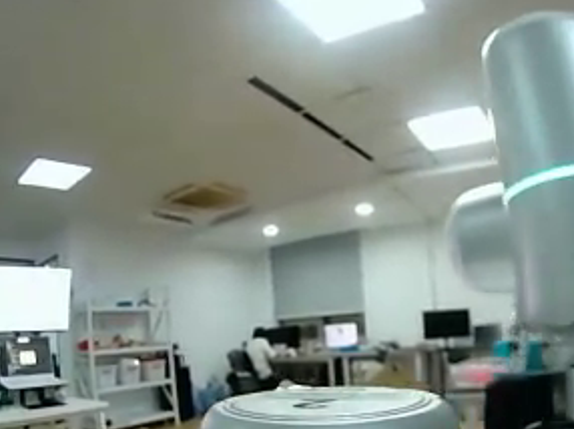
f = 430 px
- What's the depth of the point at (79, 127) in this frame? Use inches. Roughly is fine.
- 117 inches
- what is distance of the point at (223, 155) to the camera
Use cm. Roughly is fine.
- 378 centimetres
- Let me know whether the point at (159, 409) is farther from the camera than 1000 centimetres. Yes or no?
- no
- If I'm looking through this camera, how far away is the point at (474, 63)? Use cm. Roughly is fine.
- 251 centimetres
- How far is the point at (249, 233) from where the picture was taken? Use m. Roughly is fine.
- 5.85 metres
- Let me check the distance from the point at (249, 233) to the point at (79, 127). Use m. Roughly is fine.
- 3.23 metres
